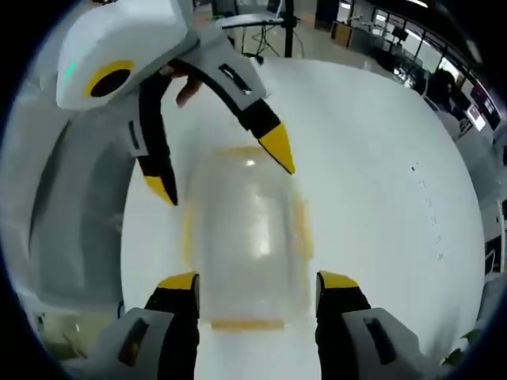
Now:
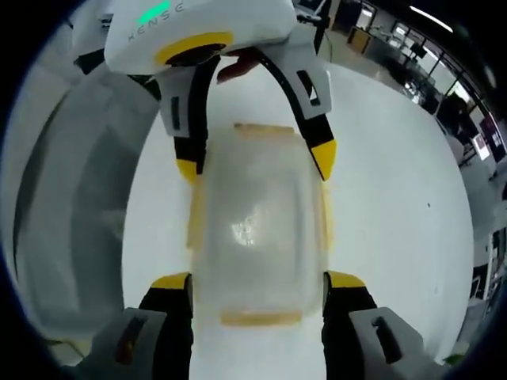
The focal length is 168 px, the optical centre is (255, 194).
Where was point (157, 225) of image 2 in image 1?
[149, 204]
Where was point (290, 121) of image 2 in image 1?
hidden
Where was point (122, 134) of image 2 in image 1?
[122, 144]
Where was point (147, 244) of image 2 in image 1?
[141, 220]
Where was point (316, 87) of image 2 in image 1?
moved
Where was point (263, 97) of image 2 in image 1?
hidden
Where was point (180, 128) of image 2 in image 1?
moved
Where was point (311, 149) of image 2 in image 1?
moved
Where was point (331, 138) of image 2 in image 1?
moved
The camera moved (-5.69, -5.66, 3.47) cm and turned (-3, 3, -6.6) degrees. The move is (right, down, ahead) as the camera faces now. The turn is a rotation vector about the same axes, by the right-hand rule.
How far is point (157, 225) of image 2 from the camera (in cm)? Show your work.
Match in image 1: (149, 204)
Lens distortion: too large to triangulate
Estimated depth: about 19.0 cm
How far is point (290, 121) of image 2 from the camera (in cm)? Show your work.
Match in image 1: hidden, so can't triangulate
Estimated depth: about 26.3 cm
